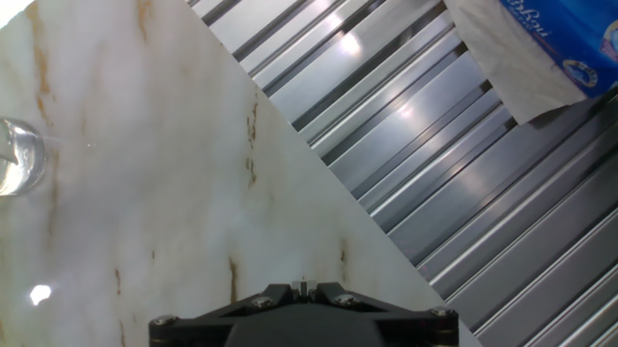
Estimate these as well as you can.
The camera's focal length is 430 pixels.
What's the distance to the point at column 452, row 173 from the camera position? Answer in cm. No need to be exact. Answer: 39
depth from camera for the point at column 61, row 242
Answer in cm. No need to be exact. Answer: 37
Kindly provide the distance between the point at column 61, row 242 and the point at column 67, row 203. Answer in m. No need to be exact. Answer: 0.03
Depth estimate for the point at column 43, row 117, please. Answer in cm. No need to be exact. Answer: 37
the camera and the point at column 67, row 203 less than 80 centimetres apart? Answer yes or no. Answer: yes
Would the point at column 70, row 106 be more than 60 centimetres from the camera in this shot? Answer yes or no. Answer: no
